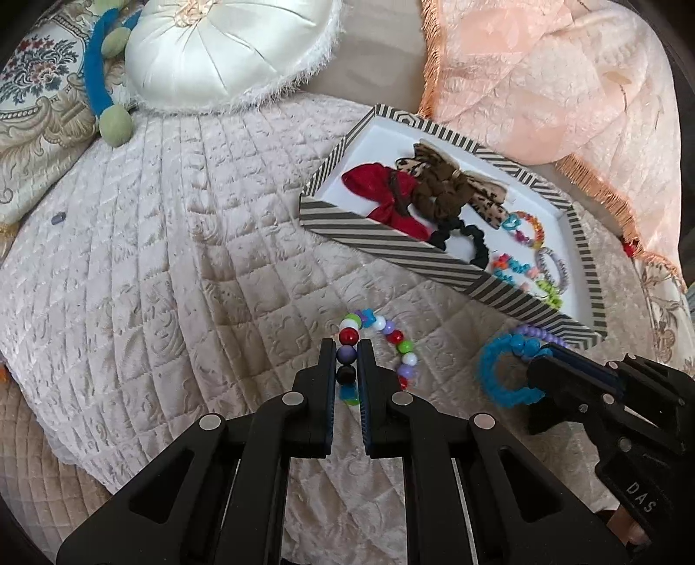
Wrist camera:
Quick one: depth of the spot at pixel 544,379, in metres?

0.101m

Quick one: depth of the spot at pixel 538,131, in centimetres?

31.7cm

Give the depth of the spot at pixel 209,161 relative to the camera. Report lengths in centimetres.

24.4cm

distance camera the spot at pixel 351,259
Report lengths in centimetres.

20.9cm

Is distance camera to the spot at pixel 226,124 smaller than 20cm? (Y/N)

N

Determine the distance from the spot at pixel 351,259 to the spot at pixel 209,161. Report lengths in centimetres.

19.4cm

